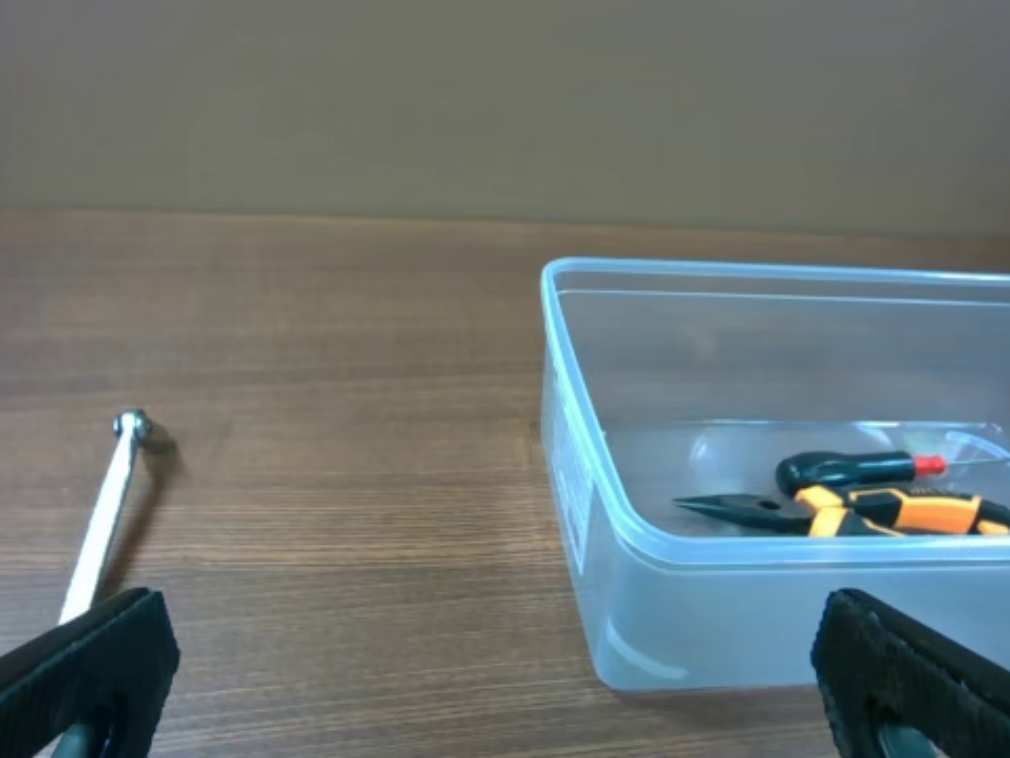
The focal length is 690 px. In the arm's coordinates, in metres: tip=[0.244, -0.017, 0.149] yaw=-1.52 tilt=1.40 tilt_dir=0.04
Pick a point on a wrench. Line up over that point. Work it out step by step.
Wrench: at (102, 535)
Where the gripper would land: below the image
Error right in the image ≈ -0.155 m
Error up in the image ≈ 0.135 m
Image right, in the arm's axes = (cos(yaw), sin(yaw)) = (cos(-1.52), sin(-1.52)) = (0.051, -0.999)
Image up, in the arm's axes = (-sin(yaw), cos(yaw)) = (0.999, 0.051)
Move = error right × image right + error up × image up = -0.155 × (0.051, -0.999) + 0.135 × (0.999, 0.051) = (0.127, 0.162) m
Goal = tip + move = (0.244, -0.017) + (0.127, 0.162) = (0.371, 0.145) m
Distance to move = √(0.127² + 0.162²) = 0.206 m
Lined up before moving (within 0.02 m)? 0.206 ≥ 0.02, so no
